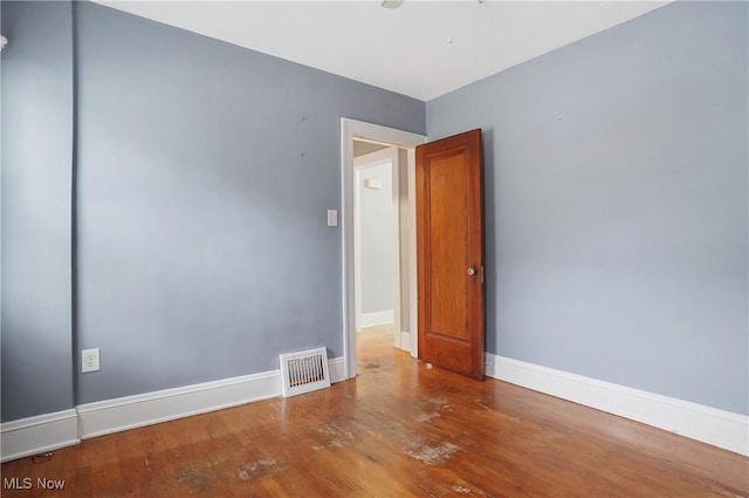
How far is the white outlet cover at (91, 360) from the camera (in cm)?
235.7
